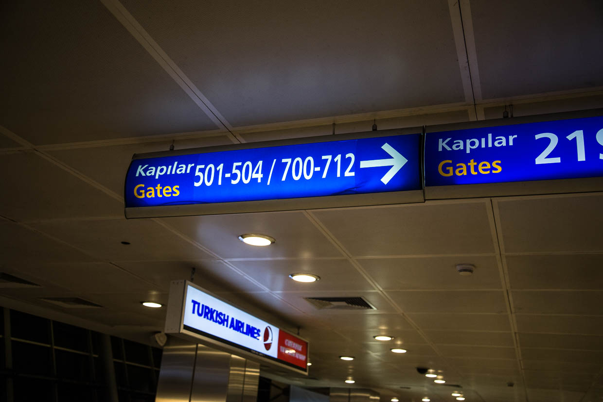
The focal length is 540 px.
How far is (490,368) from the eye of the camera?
29.7 feet

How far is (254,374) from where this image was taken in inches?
343

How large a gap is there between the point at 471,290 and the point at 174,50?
3.79 meters

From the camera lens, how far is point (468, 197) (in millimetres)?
1995

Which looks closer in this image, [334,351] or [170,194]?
[170,194]

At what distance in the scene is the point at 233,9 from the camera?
2.07m

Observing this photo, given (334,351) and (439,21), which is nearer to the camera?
(439,21)

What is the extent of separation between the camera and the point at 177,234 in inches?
166

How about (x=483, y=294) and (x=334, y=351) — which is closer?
(x=483, y=294)

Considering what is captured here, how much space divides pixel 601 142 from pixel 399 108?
96cm

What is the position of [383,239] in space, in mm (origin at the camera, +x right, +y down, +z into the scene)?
(606, 282, 3994)

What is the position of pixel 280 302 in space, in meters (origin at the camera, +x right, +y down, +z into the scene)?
(-0.24, 1.17, 6.19)

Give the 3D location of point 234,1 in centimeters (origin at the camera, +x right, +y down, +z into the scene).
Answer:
(-25, -75, 203)

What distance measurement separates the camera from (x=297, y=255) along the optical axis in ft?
14.8

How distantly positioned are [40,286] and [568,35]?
19.5 feet

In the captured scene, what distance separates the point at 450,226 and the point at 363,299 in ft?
7.51

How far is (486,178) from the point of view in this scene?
2.02 metres

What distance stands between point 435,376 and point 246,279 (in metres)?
6.72

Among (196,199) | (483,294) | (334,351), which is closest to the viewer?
(196,199)

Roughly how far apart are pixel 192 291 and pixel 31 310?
162 inches

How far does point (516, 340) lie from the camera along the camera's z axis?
6855 millimetres

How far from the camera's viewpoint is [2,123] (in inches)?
114

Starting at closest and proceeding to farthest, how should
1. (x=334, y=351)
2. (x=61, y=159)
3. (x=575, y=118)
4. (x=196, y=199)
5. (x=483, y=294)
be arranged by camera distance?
(x=575, y=118) < (x=196, y=199) < (x=61, y=159) < (x=483, y=294) < (x=334, y=351)
